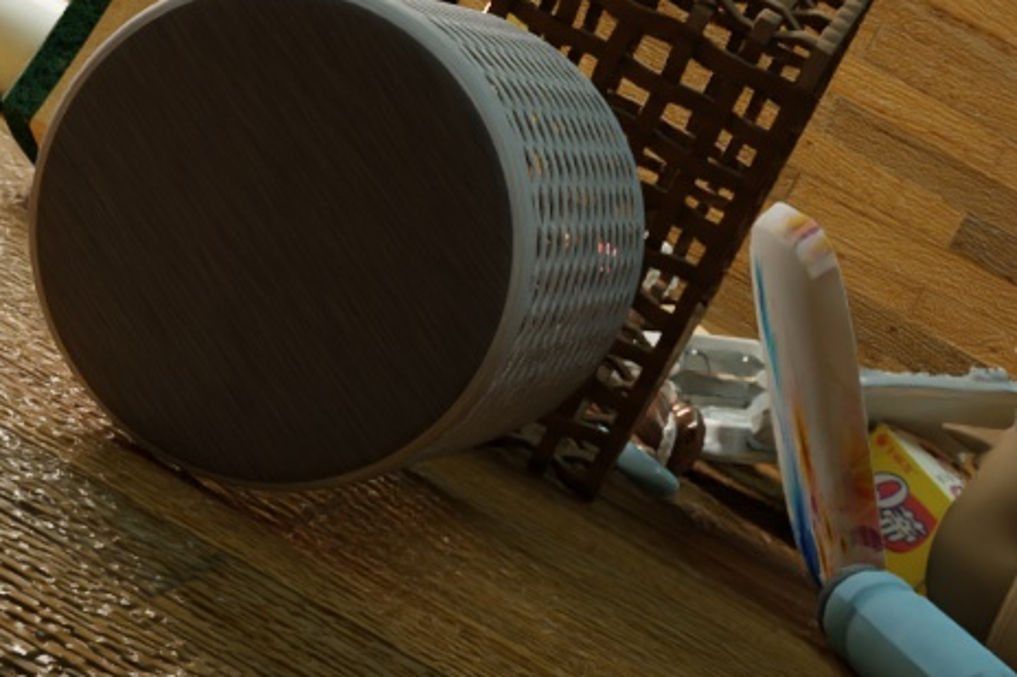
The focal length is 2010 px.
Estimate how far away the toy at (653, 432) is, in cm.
106.3
